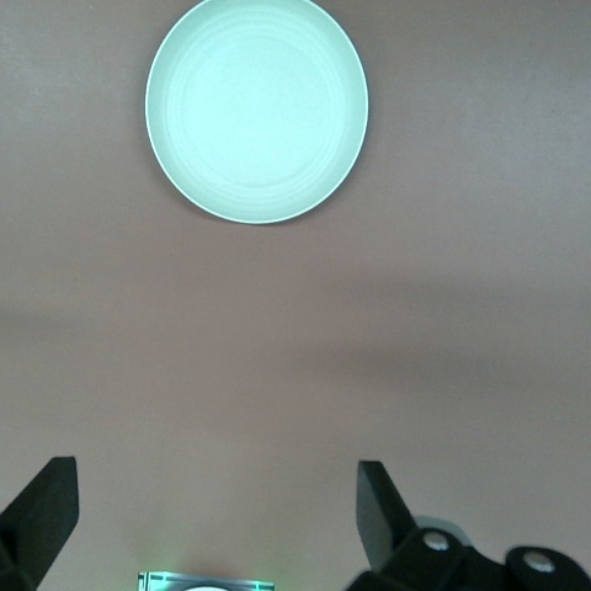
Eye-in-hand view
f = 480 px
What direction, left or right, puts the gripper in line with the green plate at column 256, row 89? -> That's right.
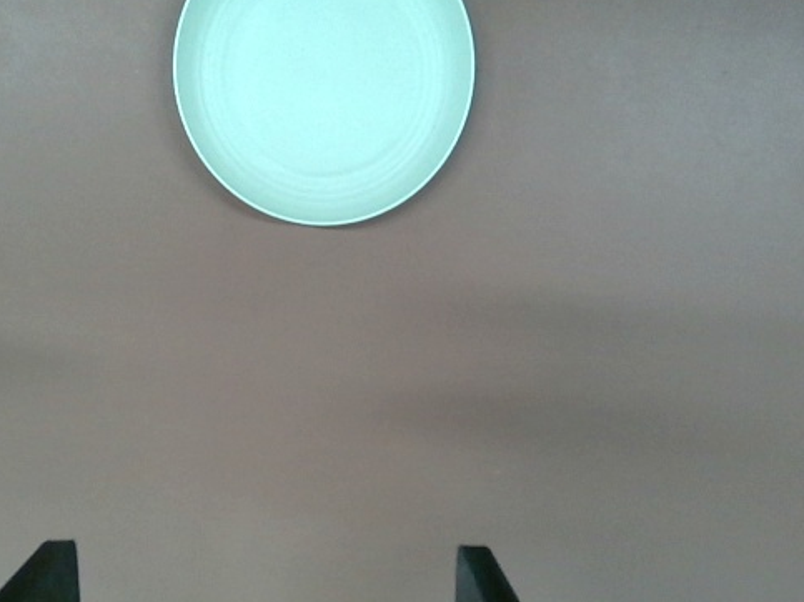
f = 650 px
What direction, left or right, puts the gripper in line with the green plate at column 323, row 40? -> That's right.
